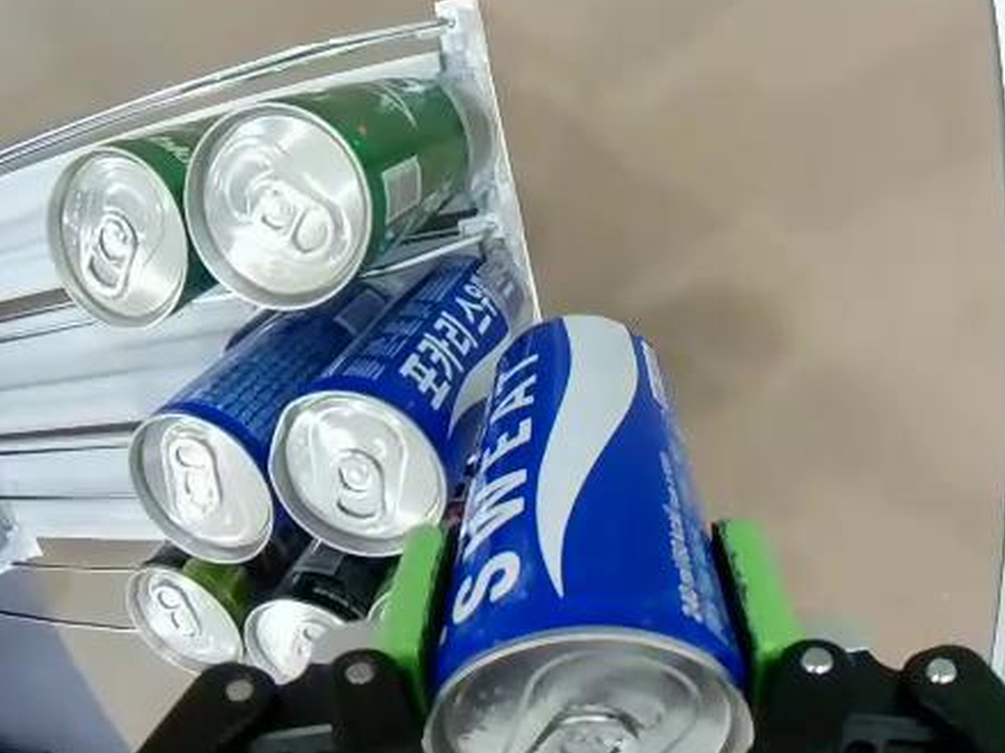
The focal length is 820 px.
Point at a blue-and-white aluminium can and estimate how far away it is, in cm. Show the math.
Pixel: (582, 506)
Edges: (454, 562), (721, 584)
Size in the image = √((721 − 454)² + (584 − 562)²) = 268 px
Physical size ≈ 4.4 cm
Distance = focal length × physical size / size in the image = 820 × 4.4 / 268 = 13.5 cm
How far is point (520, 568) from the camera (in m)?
0.118
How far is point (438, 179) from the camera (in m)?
0.248
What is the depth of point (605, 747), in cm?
10.9
